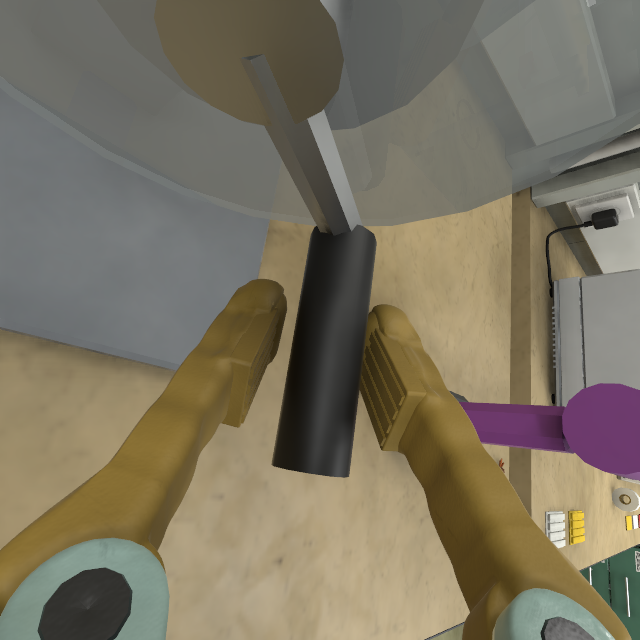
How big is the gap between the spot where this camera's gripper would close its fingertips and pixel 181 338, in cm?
11.5

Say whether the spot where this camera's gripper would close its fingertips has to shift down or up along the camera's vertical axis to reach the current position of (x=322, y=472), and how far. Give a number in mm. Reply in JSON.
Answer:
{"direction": "down", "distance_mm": 35}

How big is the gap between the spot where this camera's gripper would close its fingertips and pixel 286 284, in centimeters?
17.1

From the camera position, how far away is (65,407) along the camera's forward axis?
19.1 centimetres

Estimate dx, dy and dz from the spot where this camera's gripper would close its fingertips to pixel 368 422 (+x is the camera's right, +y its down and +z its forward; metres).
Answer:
(0.043, 0.087, 0.223)

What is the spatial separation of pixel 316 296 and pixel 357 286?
0.01 m

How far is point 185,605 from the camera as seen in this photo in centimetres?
22.4

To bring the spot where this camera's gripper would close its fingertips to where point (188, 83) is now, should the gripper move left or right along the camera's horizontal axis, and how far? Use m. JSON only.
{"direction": "left", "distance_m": 0.025}

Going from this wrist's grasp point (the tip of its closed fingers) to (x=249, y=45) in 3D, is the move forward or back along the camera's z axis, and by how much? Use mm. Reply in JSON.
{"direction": "back", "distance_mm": 68}

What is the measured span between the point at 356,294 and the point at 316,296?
12 millimetres

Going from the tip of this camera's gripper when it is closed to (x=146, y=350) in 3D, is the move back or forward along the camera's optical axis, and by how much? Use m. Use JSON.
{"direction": "forward", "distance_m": 0.072}

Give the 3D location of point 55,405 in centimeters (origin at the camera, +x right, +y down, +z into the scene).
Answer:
(-12.3, 4.0, 18.9)

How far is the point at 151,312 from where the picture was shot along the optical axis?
0.21 meters

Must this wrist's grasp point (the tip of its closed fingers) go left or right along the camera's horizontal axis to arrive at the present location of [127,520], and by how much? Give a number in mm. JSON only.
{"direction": "left", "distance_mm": 28}

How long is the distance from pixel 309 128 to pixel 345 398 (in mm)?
68

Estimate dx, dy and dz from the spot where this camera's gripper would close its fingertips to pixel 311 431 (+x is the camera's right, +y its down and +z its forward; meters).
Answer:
(-0.002, 0.025, -0.030)

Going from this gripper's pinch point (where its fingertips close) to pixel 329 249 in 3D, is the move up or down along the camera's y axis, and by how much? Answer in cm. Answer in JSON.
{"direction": "up", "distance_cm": 2.5}

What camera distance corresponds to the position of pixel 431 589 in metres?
0.41

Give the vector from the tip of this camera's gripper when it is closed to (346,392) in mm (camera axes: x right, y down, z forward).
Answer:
(8, 16, -24)

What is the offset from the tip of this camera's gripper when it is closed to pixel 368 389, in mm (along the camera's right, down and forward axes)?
(15, 17, -11)
